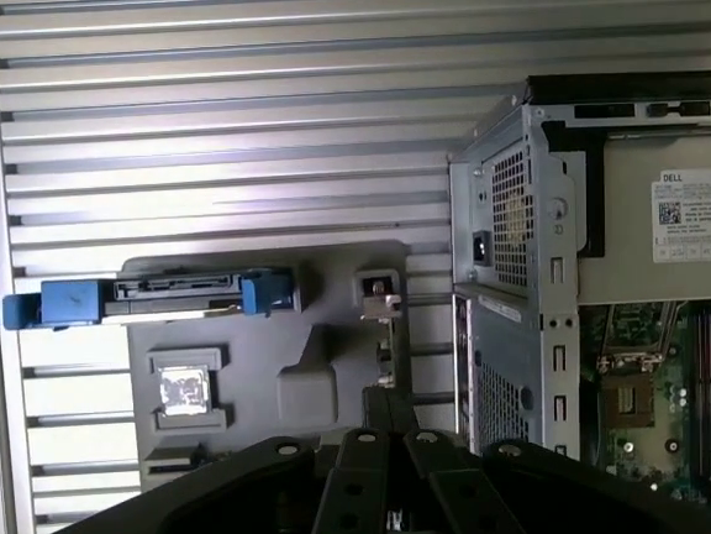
Prompt: At what distance from the camera does the surface at [551, 106] appear?
Response: Looks like 21.1 centimetres.

Prompt: The surface at [561, 250] and the surface at [412, 330]: which of them is farther from the lens?
Response: Probably the surface at [412, 330].

Prompt: is the camera less than 80 centimetres away from the surface at [184, 19]
Yes or no?
Response: yes

Prompt: Quick one: depth of the surface at [36, 413]?
Response: Looks like 37.9 centimetres.

Prompt: How much distance separates the camera from the surface at [681, 59]?
Response: I'd say 37.5 centimetres.

